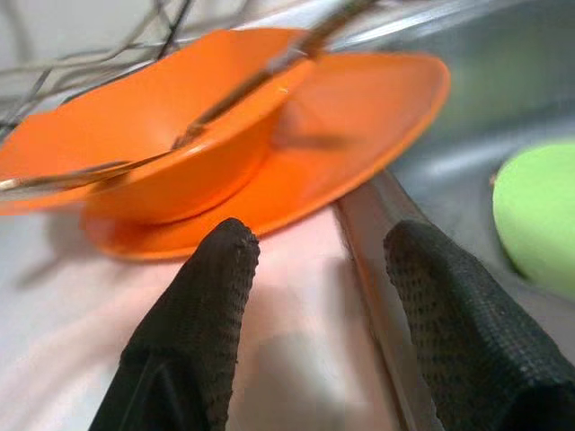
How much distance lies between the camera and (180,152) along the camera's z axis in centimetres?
13.3

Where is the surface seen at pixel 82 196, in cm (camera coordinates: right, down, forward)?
(-7.4, -0.7, 12.9)

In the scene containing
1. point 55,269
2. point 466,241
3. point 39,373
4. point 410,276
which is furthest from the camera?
point 466,241

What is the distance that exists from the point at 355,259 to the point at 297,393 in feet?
0.19

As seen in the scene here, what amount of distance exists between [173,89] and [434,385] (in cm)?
25.8

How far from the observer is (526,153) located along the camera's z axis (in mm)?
405

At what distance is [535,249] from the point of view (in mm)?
325

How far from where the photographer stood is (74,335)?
0.567 ft

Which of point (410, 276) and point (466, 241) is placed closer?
point (410, 276)

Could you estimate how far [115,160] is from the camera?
0.24 meters

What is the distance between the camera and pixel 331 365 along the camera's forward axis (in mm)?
122

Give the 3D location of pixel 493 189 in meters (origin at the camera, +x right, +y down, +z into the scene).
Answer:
(0.227, -0.029, 0.404)

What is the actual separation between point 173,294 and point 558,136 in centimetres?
49.9

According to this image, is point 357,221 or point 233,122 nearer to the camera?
point 233,122

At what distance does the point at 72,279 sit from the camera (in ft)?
0.68

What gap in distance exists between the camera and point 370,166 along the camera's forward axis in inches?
6.62

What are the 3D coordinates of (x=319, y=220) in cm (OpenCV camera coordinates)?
(1.4, 0.2, 17.9)

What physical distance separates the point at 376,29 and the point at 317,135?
0.737ft

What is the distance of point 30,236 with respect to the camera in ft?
0.87

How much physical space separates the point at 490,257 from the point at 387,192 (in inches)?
9.28

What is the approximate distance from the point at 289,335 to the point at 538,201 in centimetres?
33.7

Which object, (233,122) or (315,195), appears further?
(315,195)

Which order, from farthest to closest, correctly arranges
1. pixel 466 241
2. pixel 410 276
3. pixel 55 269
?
pixel 466 241 → pixel 55 269 → pixel 410 276
